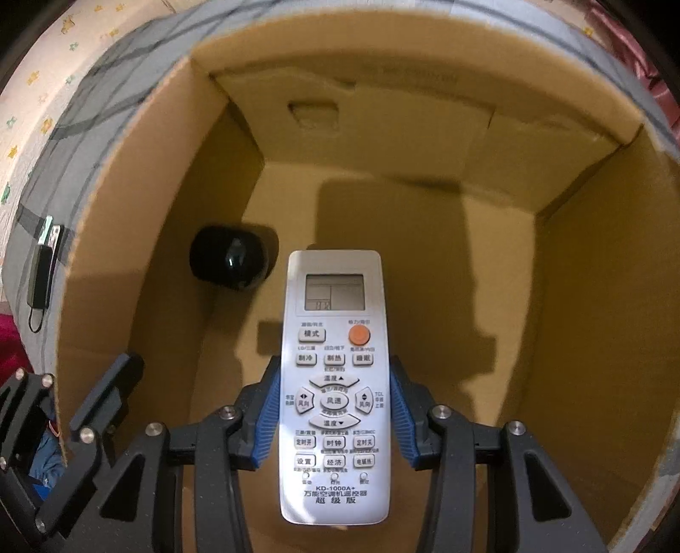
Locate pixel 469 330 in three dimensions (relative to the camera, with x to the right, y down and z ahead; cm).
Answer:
(7.6, 2.0, 13.4)

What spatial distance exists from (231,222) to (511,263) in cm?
18.3

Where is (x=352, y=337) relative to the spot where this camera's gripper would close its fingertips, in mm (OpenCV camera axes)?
(6, -18, -16)

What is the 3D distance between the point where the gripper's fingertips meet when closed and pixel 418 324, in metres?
0.05

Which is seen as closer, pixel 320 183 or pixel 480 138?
pixel 480 138

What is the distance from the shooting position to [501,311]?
132 millimetres

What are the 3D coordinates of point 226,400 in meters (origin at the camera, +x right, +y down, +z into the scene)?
(-0.073, 0.070, 0.155)

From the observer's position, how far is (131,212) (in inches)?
3.36

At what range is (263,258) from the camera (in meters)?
0.15

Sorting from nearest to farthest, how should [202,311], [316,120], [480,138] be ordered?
[480,138] → [316,120] → [202,311]

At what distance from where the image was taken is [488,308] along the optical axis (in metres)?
0.13

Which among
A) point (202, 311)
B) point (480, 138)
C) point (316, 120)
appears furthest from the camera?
point (202, 311)

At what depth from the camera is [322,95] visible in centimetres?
10.2

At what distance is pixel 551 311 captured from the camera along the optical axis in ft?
0.37

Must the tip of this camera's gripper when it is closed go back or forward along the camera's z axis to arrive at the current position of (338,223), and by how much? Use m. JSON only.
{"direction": "forward", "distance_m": 0.029}

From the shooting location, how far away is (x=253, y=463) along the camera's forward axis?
66 mm

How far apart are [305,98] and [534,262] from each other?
0.541ft

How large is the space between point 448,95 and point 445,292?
104mm

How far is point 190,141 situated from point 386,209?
4.74 inches

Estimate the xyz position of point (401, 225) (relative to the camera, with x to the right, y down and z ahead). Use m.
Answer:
(0.040, -0.042, 0.151)

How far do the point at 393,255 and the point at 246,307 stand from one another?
97mm

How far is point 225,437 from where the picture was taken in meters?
0.07

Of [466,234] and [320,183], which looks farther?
[320,183]

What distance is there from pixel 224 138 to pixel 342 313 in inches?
4.81

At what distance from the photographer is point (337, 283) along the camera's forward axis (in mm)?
126

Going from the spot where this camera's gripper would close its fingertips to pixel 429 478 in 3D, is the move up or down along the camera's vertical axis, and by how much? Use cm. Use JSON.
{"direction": "down", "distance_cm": 7.5}
